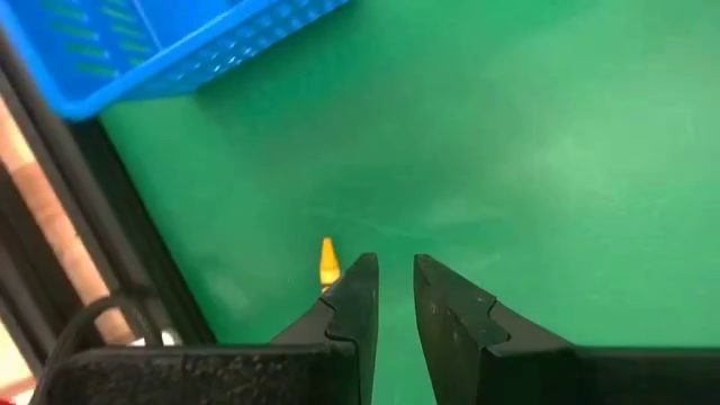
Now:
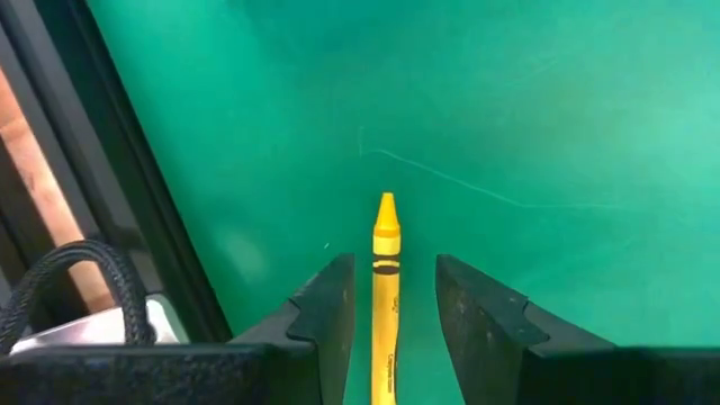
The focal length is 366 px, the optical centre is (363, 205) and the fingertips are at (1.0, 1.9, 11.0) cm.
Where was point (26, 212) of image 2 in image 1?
[59, 276]
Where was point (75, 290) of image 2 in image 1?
[98, 334]
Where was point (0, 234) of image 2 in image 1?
[42, 296]
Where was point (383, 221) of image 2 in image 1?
[325, 258]
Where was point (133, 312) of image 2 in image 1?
[152, 341]
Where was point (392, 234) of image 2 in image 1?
[330, 268]
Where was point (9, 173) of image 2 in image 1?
[45, 247]
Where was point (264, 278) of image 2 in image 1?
[248, 312]
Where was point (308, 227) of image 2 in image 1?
[274, 269]
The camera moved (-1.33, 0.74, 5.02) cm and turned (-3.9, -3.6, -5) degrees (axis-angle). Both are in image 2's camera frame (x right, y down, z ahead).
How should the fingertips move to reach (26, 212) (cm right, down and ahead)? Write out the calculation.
Same point in image 1: (59, 276)
Lens distortion: small
Without the rotation = (59, 276) rotated by (3.9, 3.6, 5) degrees = (95, 224)
Parallax in x = 95 - 26 = 69 px
Pixels from centre = 95 - 363 = -268 px
Depth = (focal length * move right - pixels from centre * move ahead) / parallax = (366 * (-1.33) - (-268) * 5.02) / 69 = (-486.78 - (-1345.36)) / 69 = 858.58 / 69 = 12.4 cm
Right of the camera ~ -11.6 cm
Down from the camera ~ 0.2 cm
Offset = (right, down, depth) - fingertips = (-11.6, 0.2, 12.4) - (1.0, 1.9, 11.0) = (-12.6, -1.7, 1.4) cm
Between the fingers? no
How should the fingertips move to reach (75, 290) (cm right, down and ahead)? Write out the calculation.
Same point in image 1: (98, 334)
Lens distortion: small
Without the rotation = (98, 334) rotated by (3.9, 3.6, 5) degrees = (128, 281)
Parallax in x = 128 - 75 = 53 px
Pixels from centre = 128 - 363 = -235 px
Depth = (focal length * move right - pixels from centre * move ahead) / parallax = (366 * (-1.33) - (-235) * 5.02) / 53 = (-486.78 - (-1179.7)) / 53 = 692.92 / 53 = 13.1 cm
Right of the camera = (x - centre x) * depth / focal length = (75 - 363) * 13.1 / 366 = -10.3 cm
Down from the camera = (y - centre y) * depth / focal length = (290 - 205) * 13.1 / 366 = 3.0 cm
Offset = (right, down, depth) - fingertips = (-10.3, 3.0, 13.1) - (1.0, 1.9, 11.0) = (-11.3, 1.1, 2.1) cm
Between the fingers? no
